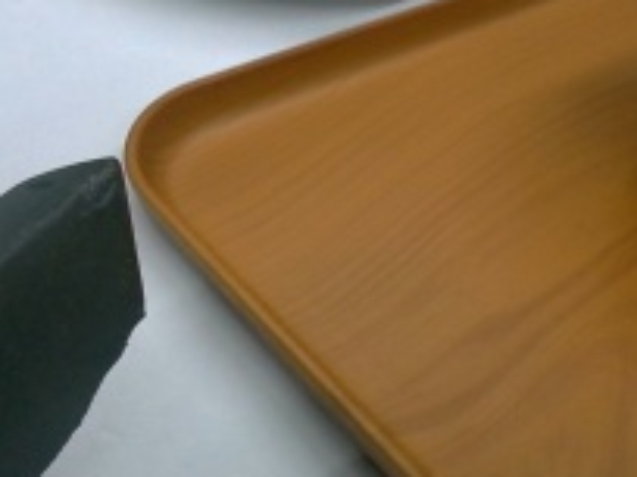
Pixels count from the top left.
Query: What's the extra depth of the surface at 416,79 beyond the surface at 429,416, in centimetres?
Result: Roughly 8.9 centimetres.
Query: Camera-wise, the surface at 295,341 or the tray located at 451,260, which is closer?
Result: The surface at 295,341.
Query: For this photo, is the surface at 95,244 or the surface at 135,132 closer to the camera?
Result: The surface at 95,244.
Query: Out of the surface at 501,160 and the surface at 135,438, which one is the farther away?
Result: The surface at 501,160.
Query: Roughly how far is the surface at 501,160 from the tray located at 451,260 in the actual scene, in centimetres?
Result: Roughly 4.6 centimetres.
